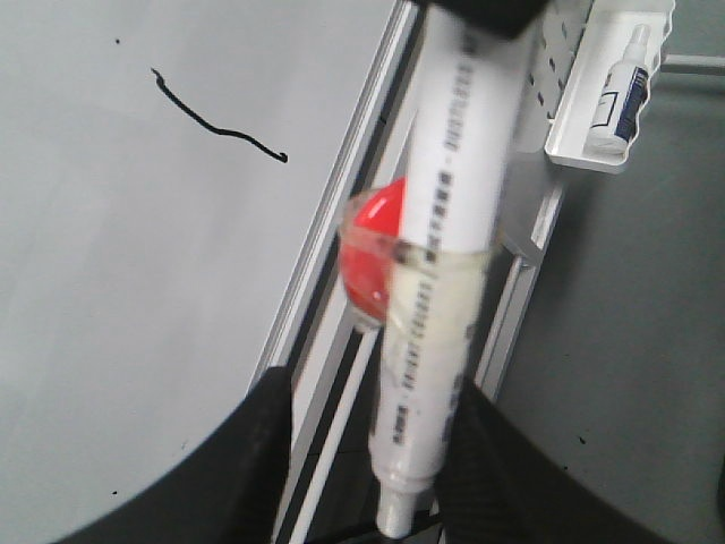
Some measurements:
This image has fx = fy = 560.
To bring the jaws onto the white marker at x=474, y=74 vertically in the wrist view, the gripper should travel 6.8 centimeters up.
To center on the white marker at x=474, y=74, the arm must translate right.
